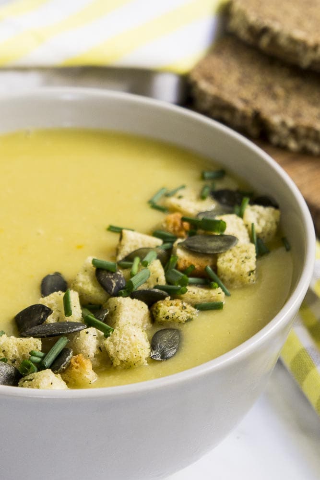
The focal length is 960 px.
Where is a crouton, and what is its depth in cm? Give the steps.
Position in the image: (188, 202)
Edge pixels: (163, 200), (215, 204)
Size in pixels = sqrt((215 - 163)**2 + (204 - 200)**2) = 52 px
Physical size ~ 1.5 cm
Depth = focal length * physical size / size in pixels = 960 * 1.5 / 52 = 27.7 cm
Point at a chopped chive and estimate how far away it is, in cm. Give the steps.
Position in the image: (207, 223)
Edge pixels: (181, 218), (226, 227)
Size in pixels = sqrt((226 - 181)**2 + (227 - 218)**2) = 46 px
Physical size ~ 1.2 cm
Depth = focal length * physical size / size in pixels = 960 * 1.2 / 46 = 25.0 cm
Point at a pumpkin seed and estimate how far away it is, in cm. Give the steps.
Position in the image: (53, 329)
Edge pixels: (20, 334), (86, 325)
Size in pixels = sqrt((86 - 20)**2 + (334 - 325)**2) = 67 px
Physical size ~ 1.5 cm
Depth = focal length * physical size / size in pixels = 960 * 1.5 / 67 = 21.5 cm
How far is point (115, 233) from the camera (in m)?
0.262
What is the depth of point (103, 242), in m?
0.258
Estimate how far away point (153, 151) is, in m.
0.301
